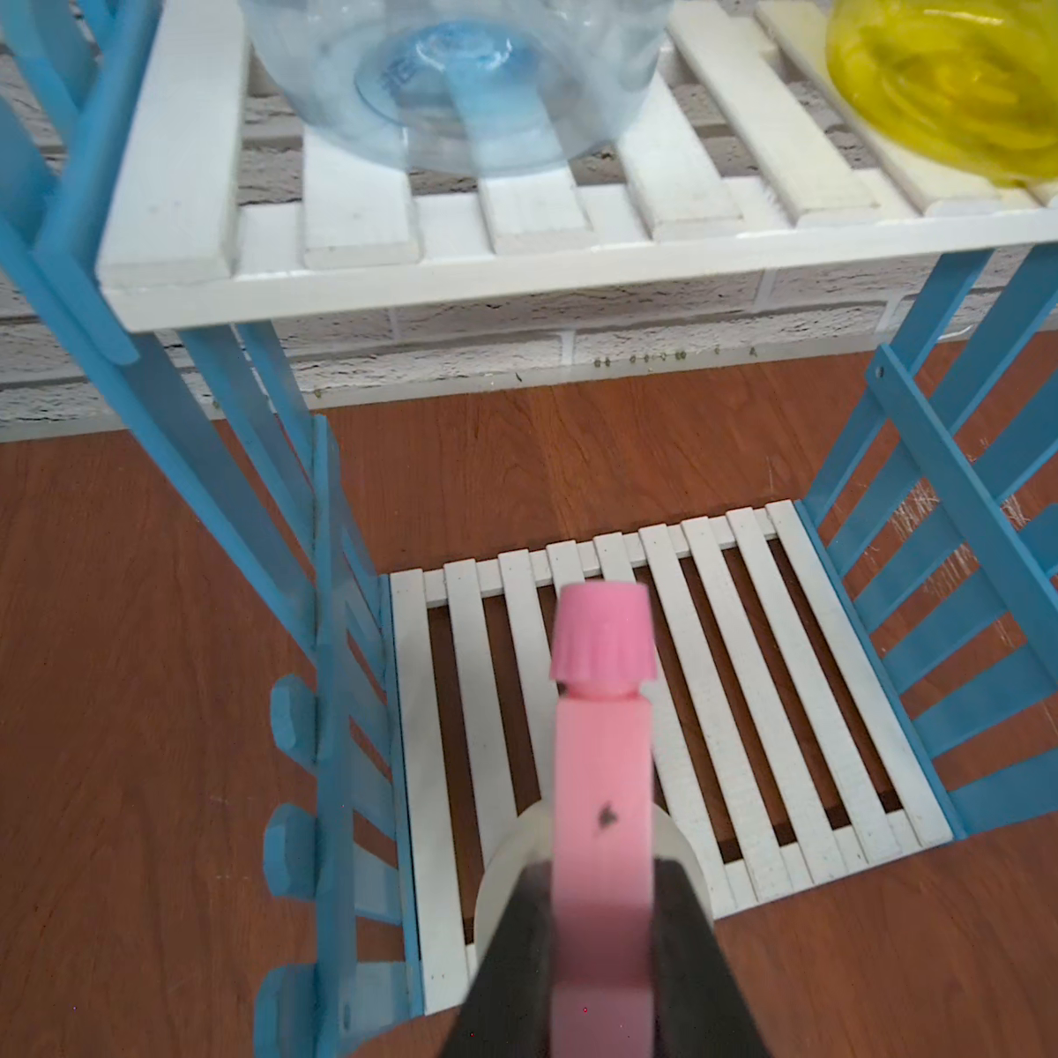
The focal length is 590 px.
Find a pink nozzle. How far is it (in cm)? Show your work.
Location: (604, 622)
Edges: (553, 639), (652, 636)
Span in pixels = sqrt((652 - 553)^2 + (639 - 636)^2) = 99 px
True span ≈ 1.4 cm
Distance = focal length * true span / span in pixels = 590 * 1.4 / 99 = 8.3 cm
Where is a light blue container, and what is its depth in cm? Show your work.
Location: (457, 85)
Edges: (281, 88), (647, 88)
Span in pixels = 647 - 281 = 366 px
True span ≈ 6.9 cm
Distance = focal length * true span / span in pixels = 590 * 6.9 / 366 = 11.1 cm
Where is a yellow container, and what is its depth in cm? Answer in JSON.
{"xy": [1021, 90], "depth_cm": 13.6}
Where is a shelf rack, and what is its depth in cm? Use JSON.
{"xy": [128, 248], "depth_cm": 9.6}
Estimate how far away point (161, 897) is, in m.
0.287
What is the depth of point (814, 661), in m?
0.358
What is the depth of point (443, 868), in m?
0.285
